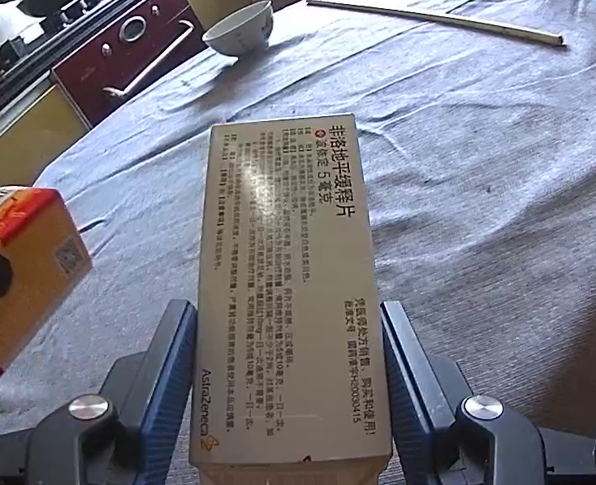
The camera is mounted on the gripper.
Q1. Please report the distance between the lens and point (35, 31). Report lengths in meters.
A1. 1.441 meters.

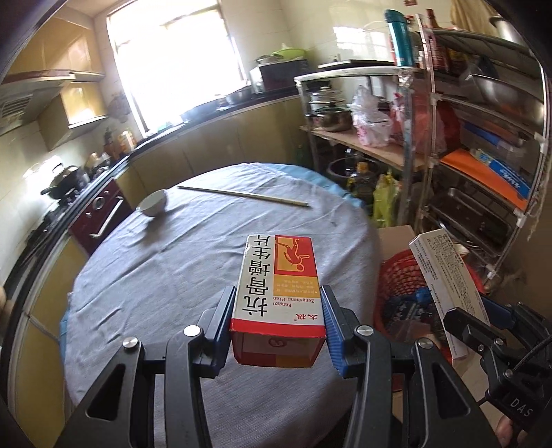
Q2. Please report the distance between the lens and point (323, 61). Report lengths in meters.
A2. 1.219 meters.

